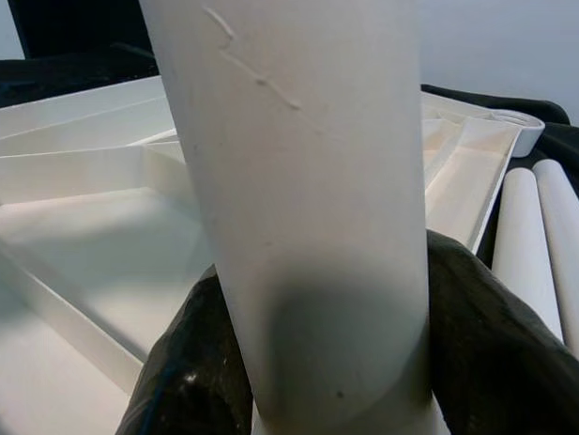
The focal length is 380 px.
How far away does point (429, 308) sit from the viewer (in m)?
0.068

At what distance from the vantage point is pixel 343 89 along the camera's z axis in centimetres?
5.3

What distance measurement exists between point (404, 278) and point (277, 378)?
28mm

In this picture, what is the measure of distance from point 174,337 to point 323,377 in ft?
0.084

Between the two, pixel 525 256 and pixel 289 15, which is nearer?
pixel 289 15

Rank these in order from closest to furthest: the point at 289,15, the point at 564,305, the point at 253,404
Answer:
the point at 289,15 → the point at 253,404 → the point at 564,305

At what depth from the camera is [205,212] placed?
62 millimetres

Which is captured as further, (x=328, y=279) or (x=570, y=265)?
(x=570, y=265)

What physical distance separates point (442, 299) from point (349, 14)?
47mm

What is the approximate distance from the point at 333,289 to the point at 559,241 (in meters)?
0.244

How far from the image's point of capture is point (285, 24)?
0.051m

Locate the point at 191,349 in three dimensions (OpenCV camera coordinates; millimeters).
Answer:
(-15, 21, 60)

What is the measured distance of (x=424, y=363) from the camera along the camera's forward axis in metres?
0.068

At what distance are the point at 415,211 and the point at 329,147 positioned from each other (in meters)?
0.019

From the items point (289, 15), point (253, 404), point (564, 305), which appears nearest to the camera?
point (289, 15)

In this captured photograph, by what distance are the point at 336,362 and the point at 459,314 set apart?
0.070ft

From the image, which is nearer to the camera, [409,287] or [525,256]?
[409,287]

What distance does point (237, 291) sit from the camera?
0.206ft

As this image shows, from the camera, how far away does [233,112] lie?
0.054 m

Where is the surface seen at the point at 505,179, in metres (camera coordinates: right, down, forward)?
(0.181, -0.032, 0.318)

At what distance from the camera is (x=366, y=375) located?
0.064 meters

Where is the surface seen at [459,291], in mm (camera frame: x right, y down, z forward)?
(28, 12, 63)

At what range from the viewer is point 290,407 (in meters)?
0.068
